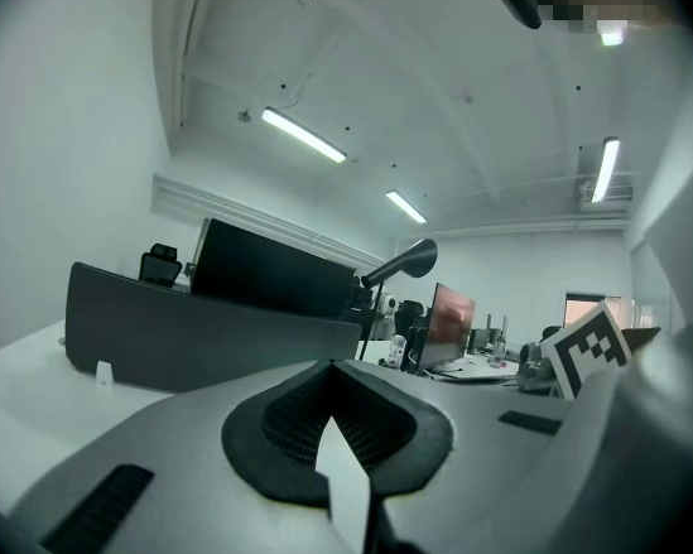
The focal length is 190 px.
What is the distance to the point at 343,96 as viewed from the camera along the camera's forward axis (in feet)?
6.136

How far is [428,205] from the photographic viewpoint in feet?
12.788

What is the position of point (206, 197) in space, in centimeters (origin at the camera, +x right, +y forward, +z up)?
(-220.2, 240.2, 124.8)

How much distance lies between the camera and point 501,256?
3.168m

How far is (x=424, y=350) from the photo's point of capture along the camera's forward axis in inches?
28.85

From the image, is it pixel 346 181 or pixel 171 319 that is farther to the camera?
pixel 346 181

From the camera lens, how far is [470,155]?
7.711 ft

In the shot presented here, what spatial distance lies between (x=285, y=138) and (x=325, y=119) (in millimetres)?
815

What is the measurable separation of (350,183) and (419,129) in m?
1.776

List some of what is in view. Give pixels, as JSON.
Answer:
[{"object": "white ceiling", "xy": [456, 82]}]

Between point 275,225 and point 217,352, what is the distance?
3.020 meters

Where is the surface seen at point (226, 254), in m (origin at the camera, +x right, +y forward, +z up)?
(-0.361, 0.508, 0.066)

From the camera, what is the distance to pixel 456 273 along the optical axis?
374.9cm

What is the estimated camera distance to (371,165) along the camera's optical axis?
3.111 meters

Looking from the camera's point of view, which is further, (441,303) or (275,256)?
(441,303)

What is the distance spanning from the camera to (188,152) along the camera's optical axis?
2.160 meters

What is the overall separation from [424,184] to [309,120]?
7.722 feet

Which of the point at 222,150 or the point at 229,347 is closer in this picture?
the point at 229,347
